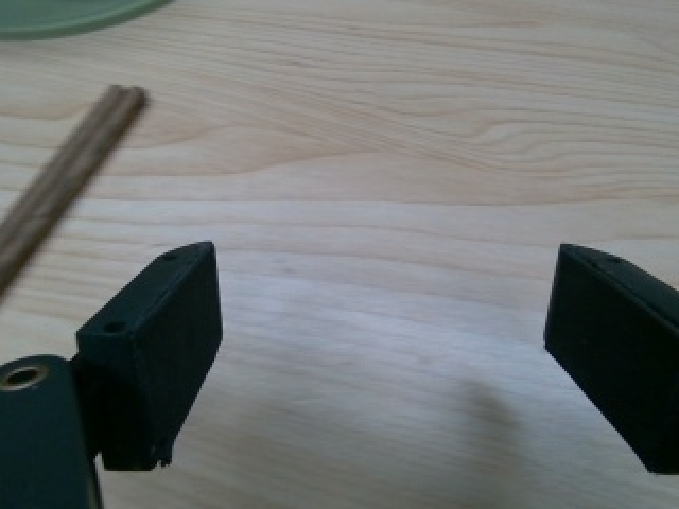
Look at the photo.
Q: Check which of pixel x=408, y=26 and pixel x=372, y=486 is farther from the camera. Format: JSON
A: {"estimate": "pixel x=408, y=26"}
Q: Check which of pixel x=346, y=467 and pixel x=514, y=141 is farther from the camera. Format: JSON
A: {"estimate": "pixel x=514, y=141"}
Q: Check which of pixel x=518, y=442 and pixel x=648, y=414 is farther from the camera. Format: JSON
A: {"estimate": "pixel x=518, y=442"}
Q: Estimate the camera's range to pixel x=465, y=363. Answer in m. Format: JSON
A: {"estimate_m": 0.121}
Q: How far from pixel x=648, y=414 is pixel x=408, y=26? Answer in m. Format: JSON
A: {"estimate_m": 0.186}
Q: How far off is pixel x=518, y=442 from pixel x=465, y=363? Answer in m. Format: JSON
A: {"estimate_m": 0.022}
